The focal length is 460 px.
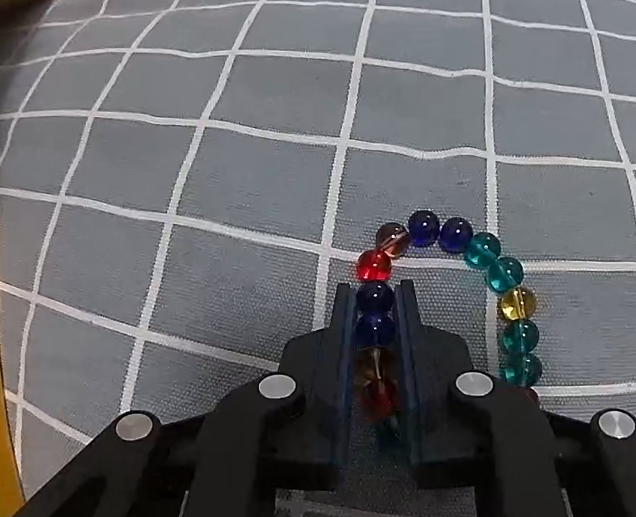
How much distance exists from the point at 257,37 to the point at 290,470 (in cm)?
16.1

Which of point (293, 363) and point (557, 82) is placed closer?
point (293, 363)

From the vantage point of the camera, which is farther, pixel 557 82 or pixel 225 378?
pixel 557 82

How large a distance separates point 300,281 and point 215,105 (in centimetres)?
7.5

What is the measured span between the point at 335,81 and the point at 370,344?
9.5cm

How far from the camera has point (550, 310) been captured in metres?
0.116

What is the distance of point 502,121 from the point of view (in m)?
0.143

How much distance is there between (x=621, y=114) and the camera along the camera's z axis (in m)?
0.138

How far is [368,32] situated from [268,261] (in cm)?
10.2

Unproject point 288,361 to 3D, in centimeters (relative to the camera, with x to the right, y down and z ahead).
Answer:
(-0.6, 2.2, 9.5)

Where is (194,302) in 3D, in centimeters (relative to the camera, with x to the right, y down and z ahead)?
(-3.6, 1.3, 13.0)

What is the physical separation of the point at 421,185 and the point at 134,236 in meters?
0.093

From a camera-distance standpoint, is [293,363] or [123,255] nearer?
[293,363]

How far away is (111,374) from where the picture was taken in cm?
12.4

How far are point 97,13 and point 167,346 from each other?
18.9cm

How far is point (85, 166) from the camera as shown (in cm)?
15.4

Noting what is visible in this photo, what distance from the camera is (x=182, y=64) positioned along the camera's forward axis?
0.170 meters

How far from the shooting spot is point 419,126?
5.76 inches

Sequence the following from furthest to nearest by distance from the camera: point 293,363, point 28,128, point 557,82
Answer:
point 28,128
point 557,82
point 293,363

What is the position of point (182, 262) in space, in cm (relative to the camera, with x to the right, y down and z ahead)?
(-4.1, 0.2, 13.5)

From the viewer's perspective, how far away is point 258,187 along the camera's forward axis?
0.143 m

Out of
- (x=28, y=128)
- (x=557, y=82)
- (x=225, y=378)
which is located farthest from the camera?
(x=28, y=128)

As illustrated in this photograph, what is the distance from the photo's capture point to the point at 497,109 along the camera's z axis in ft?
0.476
